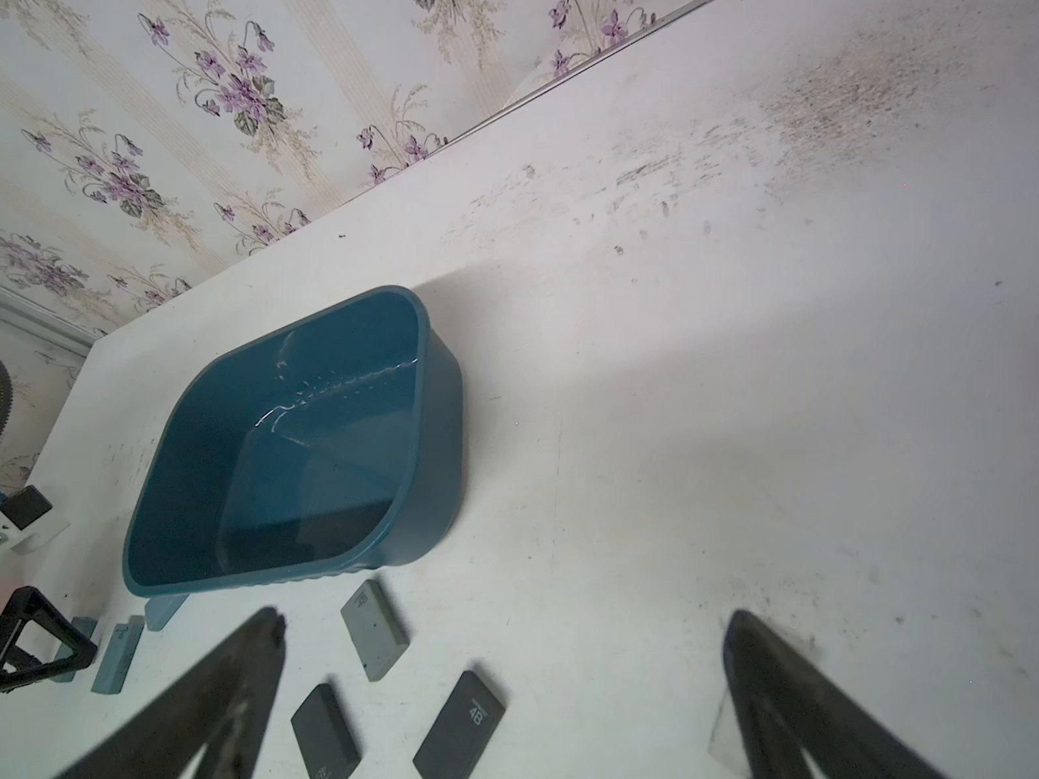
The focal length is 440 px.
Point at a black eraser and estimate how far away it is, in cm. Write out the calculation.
Position in the image: (449, 753)
Opposite edges: (436, 718), (485, 746)
Size in the image = √((485 - 436)² + (746 - 718)²) = 56 px
Real size ≈ 2.7 cm
Distance from the camera = focal length × real size / size in the image = 440 × 2.7 / 56 = 21.2 cm
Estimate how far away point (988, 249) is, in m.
0.201
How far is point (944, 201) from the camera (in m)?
0.219
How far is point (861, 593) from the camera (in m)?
0.172
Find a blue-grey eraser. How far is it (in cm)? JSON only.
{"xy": [113, 671], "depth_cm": 34.1}
